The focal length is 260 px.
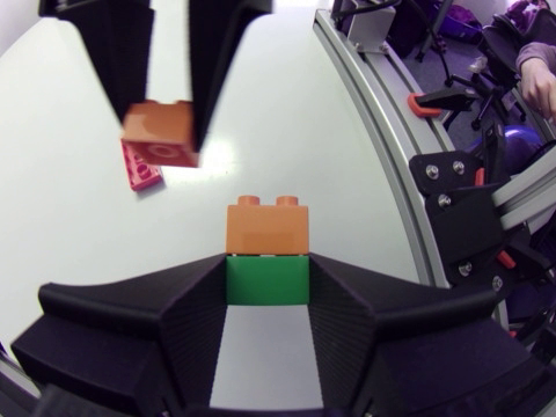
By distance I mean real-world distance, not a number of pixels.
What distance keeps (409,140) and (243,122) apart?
0.559 ft

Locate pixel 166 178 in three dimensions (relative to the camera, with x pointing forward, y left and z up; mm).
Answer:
(231, 105, 27)

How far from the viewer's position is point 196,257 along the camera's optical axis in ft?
0.686

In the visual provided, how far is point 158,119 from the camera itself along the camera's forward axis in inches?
3.89

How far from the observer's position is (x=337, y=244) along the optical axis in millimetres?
224

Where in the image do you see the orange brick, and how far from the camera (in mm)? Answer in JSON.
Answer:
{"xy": [269, 224], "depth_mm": 104}

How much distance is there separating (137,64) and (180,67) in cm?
22.4

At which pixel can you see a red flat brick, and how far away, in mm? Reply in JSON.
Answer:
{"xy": [139, 170], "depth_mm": 223}

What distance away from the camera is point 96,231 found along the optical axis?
0.206 m

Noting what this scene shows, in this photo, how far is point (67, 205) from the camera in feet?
0.689

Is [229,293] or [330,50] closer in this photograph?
[229,293]

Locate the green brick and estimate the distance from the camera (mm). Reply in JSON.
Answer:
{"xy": [268, 280], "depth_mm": 100}

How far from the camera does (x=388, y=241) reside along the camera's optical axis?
9.00 inches

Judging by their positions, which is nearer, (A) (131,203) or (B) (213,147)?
(A) (131,203)

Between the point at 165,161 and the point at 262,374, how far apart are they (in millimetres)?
173

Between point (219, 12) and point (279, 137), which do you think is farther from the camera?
point (279, 137)

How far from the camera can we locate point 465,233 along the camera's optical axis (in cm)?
16.4

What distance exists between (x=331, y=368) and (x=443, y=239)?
0.169 meters

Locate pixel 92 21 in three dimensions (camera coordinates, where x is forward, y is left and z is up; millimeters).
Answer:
(66, 75, 75)

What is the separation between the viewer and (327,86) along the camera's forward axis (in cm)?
29.1
